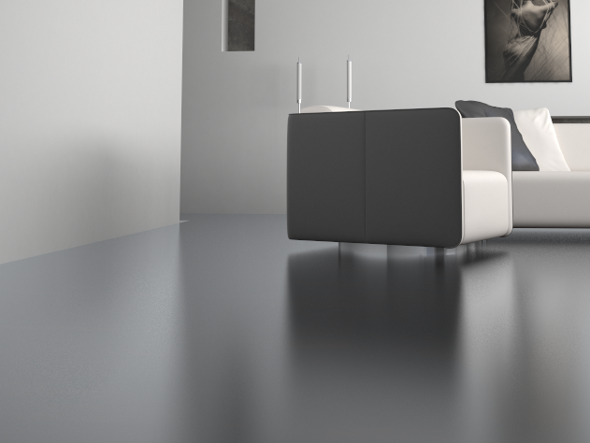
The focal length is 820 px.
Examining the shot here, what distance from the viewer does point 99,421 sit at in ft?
4.24

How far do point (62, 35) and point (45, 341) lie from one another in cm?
237

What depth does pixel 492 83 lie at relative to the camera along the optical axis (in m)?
7.18

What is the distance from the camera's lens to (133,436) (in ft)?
3.99

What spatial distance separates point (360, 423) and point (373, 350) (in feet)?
1.66

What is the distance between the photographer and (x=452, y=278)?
2981mm

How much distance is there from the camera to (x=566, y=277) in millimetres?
3015

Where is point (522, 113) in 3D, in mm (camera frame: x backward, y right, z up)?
(-5371, 1498, 707)

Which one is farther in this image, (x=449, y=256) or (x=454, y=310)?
(x=449, y=256)

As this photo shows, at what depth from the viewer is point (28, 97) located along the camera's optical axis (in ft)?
11.7

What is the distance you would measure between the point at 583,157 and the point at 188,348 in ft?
13.6

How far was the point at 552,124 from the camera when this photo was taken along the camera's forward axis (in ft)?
17.6

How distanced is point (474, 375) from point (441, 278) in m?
1.42

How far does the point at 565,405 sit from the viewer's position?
1379 mm

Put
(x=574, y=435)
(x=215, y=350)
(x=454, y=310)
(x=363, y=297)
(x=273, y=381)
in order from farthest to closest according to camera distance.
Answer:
(x=363, y=297) → (x=454, y=310) → (x=215, y=350) → (x=273, y=381) → (x=574, y=435)

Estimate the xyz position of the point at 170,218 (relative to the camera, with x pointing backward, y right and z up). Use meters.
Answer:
(-5.90, -0.88, 0.03)

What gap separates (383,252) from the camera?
385 centimetres

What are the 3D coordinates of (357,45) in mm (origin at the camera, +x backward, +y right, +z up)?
(-7297, 567, 1584)

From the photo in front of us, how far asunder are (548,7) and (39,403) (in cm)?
664

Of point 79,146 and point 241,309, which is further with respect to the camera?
point 79,146

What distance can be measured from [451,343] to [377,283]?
0.98 m

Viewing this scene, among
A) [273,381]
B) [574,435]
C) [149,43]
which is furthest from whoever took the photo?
[149,43]

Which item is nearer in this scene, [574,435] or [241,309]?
[574,435]
